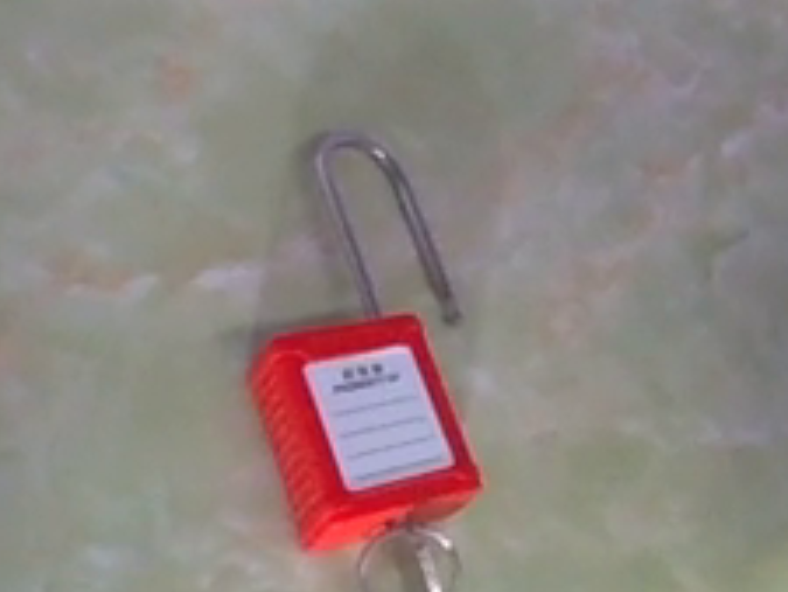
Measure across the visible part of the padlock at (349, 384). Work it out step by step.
Real size ≈ 4.2 cm
Opposite edges: (255, 395), (439, 375)
Apparent size = √((439 − 255)² + (395 − 375)²) = 185 px
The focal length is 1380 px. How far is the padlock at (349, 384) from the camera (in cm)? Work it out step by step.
Distance from the camera = focal length × real size ÷ apparent size = 1380 × 4.2 ÷ 185 = 31.3 cm
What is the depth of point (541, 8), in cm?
42.3
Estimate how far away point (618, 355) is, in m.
0.37
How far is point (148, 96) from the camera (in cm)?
34.7
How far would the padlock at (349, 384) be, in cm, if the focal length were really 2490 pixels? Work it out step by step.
Distance from the camera = focal length × real size ÷ apparent size = 2490 × 4.2 ÷ 185 = 56.5 cm
